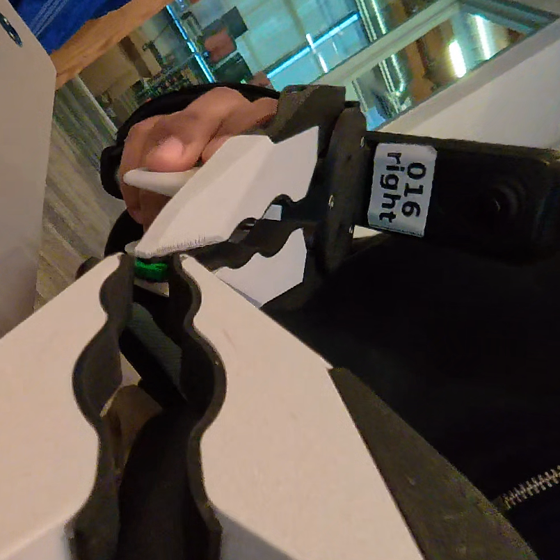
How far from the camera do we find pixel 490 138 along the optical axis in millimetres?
3243

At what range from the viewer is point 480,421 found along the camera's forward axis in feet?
0.934

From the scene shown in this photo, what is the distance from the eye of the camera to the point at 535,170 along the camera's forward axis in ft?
0.783

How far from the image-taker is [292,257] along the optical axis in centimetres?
22.5

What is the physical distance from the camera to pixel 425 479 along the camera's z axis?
8.0 cm

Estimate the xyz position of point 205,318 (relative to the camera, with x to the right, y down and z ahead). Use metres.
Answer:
(-0.015, 0.008, 0.107)

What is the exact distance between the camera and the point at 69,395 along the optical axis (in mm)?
83

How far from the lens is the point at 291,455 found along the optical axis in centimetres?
8.0

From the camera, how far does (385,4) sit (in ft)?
16.415

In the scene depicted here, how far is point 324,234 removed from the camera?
0.248 m
